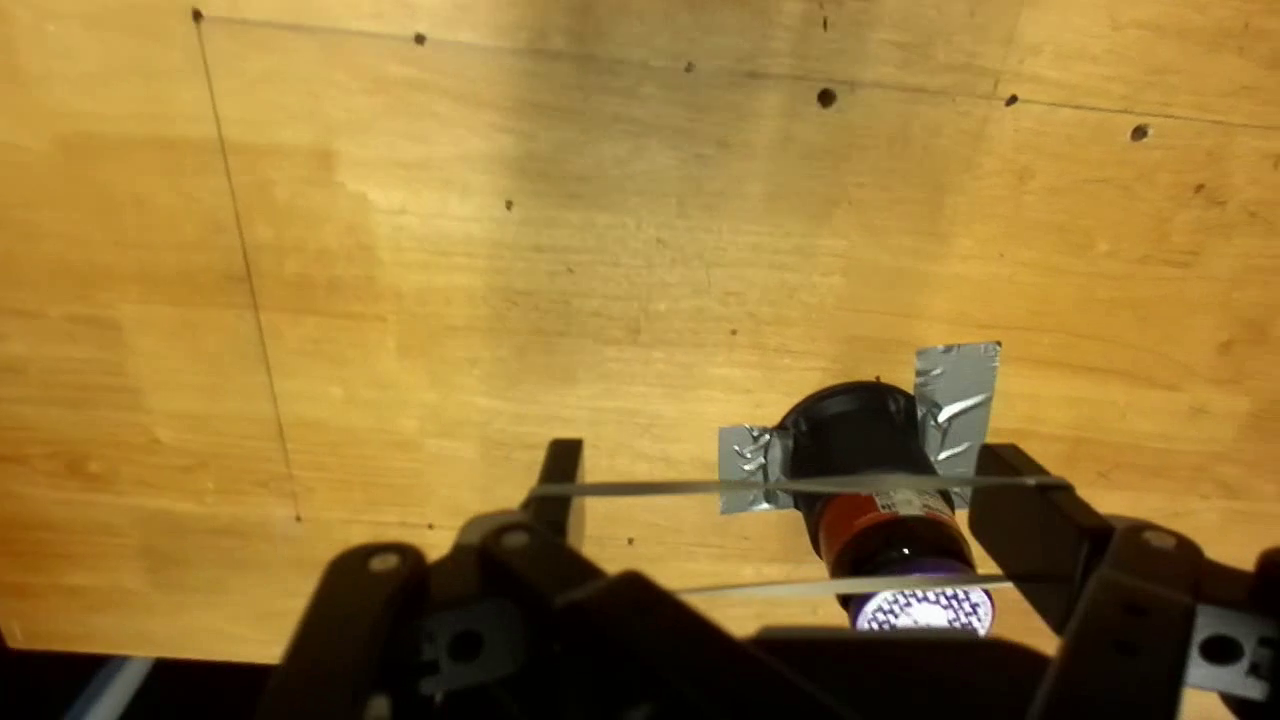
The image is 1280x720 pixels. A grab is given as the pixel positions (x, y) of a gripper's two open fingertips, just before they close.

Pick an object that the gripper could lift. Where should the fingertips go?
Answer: [[644, 452], [677, 516]]

